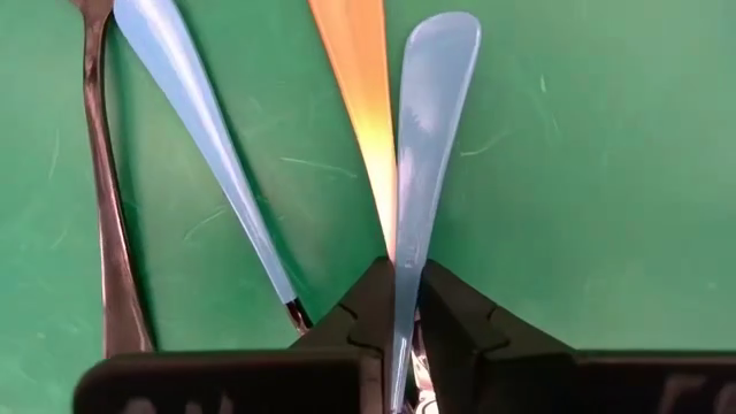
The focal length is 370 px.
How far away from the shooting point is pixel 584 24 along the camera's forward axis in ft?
0.343

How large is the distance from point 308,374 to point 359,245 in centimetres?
7.1

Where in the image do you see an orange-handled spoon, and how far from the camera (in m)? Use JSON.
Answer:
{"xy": [358, 79], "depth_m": 0.095}

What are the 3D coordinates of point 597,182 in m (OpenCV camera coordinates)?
(0.066, -0.008, 0.108)

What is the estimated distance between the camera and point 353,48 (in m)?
0.094

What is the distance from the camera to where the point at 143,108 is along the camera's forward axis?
100 millimetres

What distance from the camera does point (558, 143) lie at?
0.107 m

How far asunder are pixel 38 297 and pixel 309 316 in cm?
8.1

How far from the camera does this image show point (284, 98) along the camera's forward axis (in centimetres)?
10.3

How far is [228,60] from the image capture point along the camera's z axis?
0.102m

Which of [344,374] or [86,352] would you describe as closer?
[344,374]

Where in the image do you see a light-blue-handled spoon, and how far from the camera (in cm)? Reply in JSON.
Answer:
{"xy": [428, 127], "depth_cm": 9.7}

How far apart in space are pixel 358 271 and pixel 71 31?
105 mm

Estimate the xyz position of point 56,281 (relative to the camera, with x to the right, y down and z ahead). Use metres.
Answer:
(-0.093, 0.021, 0.108)

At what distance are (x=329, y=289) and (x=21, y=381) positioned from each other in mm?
97

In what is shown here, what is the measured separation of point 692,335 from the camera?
0.111 meters

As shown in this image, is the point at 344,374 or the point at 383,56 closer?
the point at 344,374

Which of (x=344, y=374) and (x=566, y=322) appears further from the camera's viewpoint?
(x=566, y=322)

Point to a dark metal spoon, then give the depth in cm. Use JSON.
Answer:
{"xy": [104, 230], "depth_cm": 10.4}

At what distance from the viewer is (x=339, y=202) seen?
0.107 m
